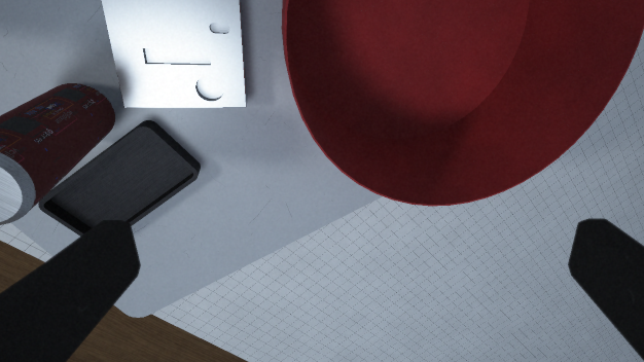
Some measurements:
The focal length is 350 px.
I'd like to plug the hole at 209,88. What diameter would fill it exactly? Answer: 2.3cm
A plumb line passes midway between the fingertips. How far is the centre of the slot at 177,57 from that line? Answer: 9.2cm
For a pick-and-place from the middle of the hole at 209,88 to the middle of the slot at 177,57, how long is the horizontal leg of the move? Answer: 3.5cm
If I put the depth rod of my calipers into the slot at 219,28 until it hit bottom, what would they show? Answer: 0.5cm
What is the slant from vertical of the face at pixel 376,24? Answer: 90 degrees
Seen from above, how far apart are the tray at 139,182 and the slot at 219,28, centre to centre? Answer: 18.2cm
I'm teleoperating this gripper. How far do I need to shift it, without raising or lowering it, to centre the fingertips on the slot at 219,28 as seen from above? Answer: 5.8cm
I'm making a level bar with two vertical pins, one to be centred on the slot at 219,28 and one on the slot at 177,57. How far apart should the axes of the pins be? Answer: 4.3cm
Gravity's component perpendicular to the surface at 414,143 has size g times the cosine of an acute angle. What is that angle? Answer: 83 degrees
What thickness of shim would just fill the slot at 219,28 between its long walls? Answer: 0.8cm
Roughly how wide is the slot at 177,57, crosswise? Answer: 1.3cm
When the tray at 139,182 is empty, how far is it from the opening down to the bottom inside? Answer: 1.2cm
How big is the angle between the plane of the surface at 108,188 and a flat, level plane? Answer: 0 degrees
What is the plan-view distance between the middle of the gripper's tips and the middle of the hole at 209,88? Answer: 7.8cm
